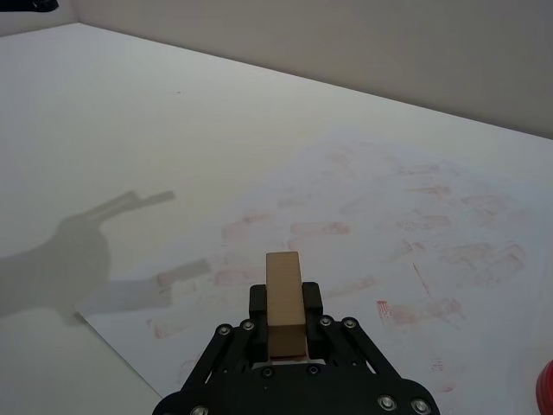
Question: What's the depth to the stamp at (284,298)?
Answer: 16.7 centimeters.

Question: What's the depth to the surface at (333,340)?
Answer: 14.1 centimeters.

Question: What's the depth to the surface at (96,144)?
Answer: 34.1 centimeters.

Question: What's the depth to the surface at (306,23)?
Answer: 43.4 centimeters.

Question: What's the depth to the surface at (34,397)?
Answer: 16.2 centimeters.

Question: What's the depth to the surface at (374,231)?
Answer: 24.6 centimeters.

